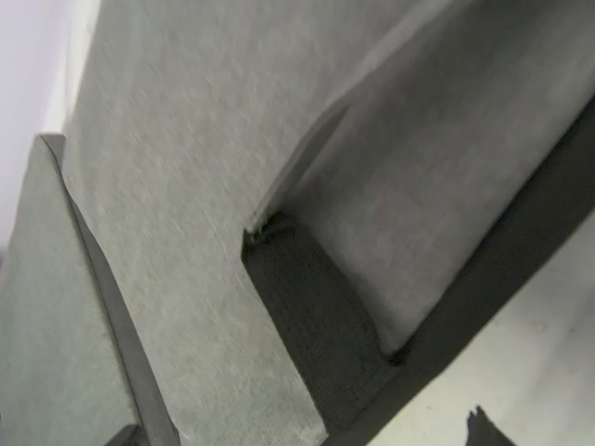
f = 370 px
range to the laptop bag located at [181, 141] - 7.0 inches.
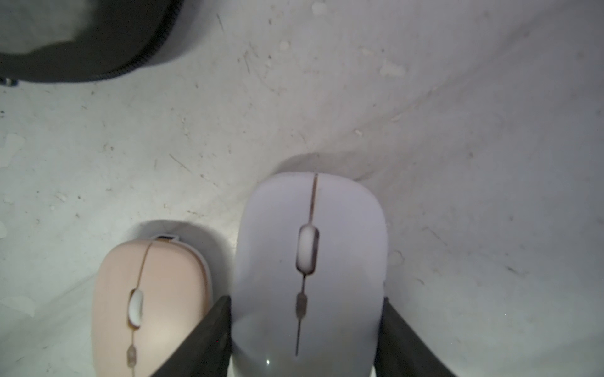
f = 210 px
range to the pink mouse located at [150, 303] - 3.7 inches.
